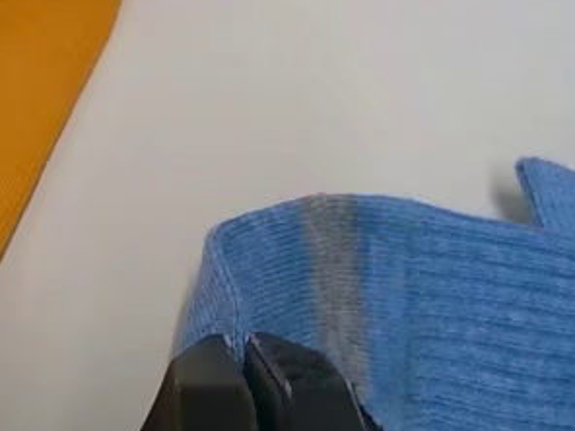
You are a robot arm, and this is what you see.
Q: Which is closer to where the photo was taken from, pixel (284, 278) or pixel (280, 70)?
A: Pixel (284, 278)
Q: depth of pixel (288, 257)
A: Approximately 12.1 cm
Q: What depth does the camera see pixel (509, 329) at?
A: Approximately 11.7 cm
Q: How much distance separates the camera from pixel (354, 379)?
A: Approximately 11.2 cm
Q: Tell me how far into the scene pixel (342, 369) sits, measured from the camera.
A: Approximately 11.3 cm
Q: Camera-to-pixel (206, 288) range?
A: Approximately 11.6 cm
